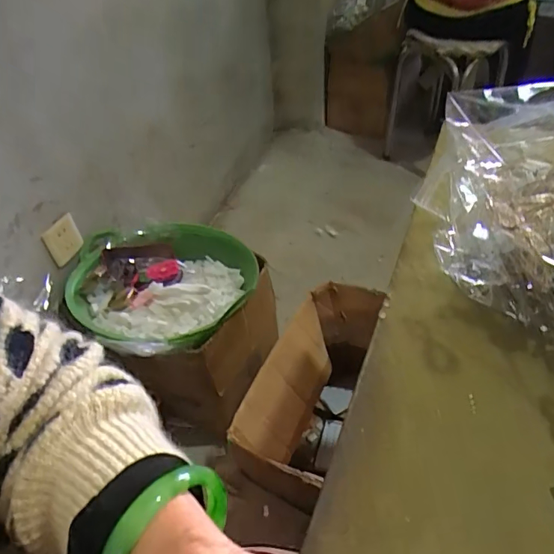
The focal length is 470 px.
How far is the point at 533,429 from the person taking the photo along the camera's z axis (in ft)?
0.974

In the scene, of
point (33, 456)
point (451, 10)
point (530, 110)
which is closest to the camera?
point (33, 456)

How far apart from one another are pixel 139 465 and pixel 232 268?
878 mm

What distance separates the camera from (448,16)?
1385mm

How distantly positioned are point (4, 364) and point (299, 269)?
141.6 cm

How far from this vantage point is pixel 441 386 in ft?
1.073

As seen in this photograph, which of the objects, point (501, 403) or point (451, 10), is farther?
point (451, 10)

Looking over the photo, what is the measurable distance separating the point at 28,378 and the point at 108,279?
797mm

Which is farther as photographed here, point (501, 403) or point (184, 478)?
point (501, 403)

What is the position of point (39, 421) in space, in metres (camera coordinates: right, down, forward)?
(-0.132, 0.080, 0.260)

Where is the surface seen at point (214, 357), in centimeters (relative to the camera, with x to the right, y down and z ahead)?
(-11.9, 15.4, 89.5)

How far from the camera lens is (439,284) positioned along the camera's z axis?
40.0 cm

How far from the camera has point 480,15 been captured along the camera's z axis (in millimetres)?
1408

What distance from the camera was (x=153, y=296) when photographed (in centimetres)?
98.8

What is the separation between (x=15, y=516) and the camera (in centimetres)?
24.0

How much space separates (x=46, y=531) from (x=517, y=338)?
33.1 cm

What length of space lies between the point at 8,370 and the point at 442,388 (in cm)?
27.1

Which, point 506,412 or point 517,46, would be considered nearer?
point 506,412

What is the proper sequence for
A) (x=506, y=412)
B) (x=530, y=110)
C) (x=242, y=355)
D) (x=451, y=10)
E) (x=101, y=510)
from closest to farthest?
(x=101, y=510) → (x=506, y=412) → (x=530, y=110) → (x=242, y=355) → (x=451, y=10)

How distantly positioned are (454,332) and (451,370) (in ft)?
0.121

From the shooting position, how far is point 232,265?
1.105 m

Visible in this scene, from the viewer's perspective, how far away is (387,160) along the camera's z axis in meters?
1.880

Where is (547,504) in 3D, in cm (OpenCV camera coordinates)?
(15.3, 12.9, 26.6)
